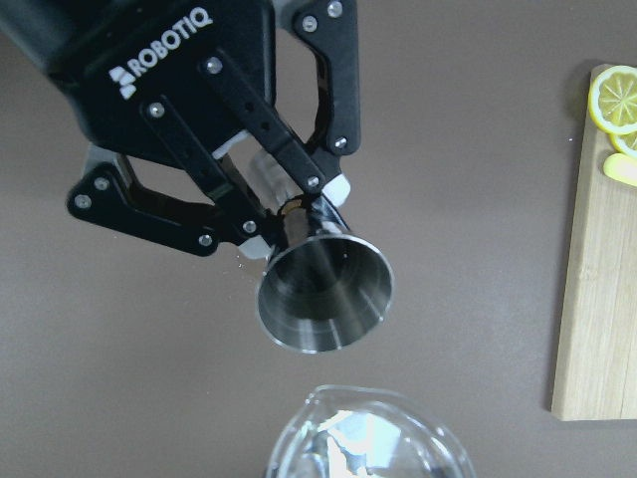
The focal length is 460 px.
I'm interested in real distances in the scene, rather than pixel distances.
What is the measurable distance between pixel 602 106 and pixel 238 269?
344mm

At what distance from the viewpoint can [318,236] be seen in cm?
14.7

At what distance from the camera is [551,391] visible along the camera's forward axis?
45.0cm

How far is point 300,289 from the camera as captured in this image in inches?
7.00

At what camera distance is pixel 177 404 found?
0.399m

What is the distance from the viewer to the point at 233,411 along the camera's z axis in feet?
1.336

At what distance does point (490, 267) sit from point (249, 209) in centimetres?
30.2

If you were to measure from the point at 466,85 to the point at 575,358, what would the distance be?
0.893 feet

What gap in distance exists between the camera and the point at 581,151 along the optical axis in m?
0.420

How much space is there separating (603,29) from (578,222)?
17.5 cm

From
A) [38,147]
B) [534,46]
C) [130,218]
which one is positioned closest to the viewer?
[130,218]

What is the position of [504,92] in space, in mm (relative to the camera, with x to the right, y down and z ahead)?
(163, -129, 407)

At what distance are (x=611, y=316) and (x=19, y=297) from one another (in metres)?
0.521

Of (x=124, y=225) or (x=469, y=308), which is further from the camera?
(x=469, y=308)

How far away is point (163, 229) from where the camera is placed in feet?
0.613

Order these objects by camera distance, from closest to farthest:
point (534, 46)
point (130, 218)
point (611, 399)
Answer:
point (130, 218) → point (534, 46) → point (611, 399)

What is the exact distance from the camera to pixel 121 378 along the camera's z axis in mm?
390

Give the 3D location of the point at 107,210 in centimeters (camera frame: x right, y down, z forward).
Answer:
(-8.2, -1.0, 17.9)

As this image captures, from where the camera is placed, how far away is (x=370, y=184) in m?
0.400

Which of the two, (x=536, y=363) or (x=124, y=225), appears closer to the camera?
(x=124, y=225)

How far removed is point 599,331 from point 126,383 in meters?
0.430

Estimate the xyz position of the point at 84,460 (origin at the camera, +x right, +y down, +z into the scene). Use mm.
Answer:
(-202, 192, 394)

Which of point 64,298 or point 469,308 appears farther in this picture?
point 469,308
